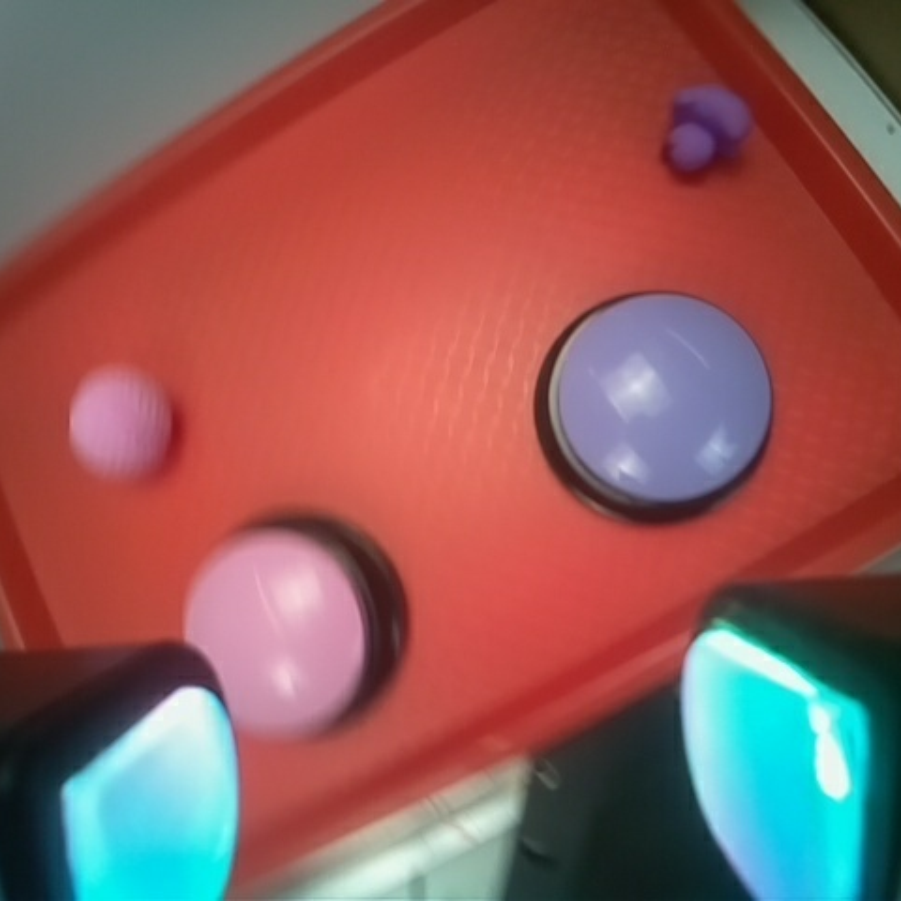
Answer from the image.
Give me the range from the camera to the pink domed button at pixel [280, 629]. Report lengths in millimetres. 220 millimetres
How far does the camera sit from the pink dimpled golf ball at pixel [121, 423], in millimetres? 251 millimetres
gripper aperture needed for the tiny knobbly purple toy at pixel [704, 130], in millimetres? 30 millimetres
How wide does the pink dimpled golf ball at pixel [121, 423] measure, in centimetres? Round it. 4 centimetres
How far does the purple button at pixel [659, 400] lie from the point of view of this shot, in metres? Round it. 0.21 metres
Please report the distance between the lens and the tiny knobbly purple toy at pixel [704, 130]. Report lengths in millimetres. 234 millimetres
